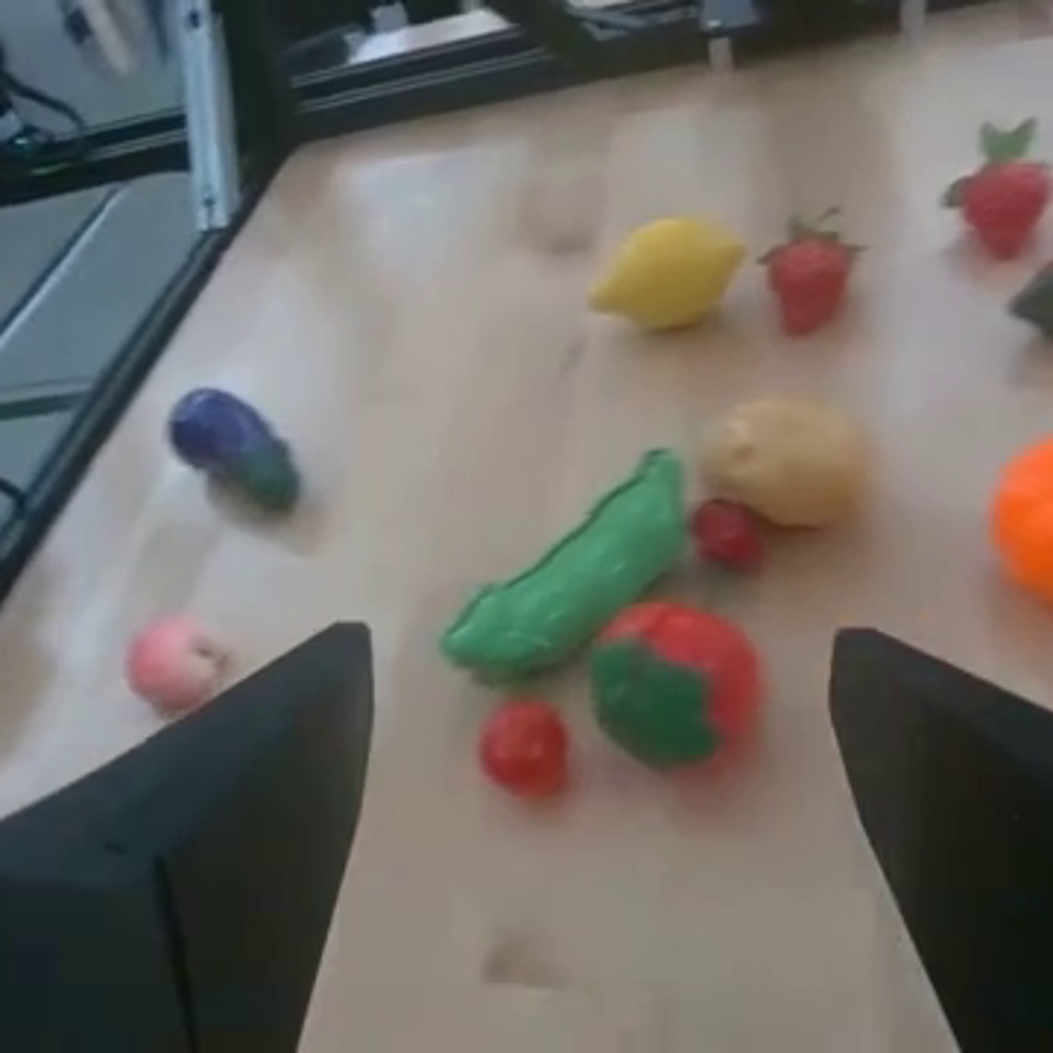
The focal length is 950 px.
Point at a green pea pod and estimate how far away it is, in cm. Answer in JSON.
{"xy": [536, 615], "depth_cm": 28.2}
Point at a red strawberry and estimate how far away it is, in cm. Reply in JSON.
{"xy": [1004, 194], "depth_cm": 36.7}
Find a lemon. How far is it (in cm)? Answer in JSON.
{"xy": [665, 279], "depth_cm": 38.0}
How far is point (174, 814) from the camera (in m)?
0.063
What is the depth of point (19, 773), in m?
0.327
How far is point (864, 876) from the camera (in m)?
0.230
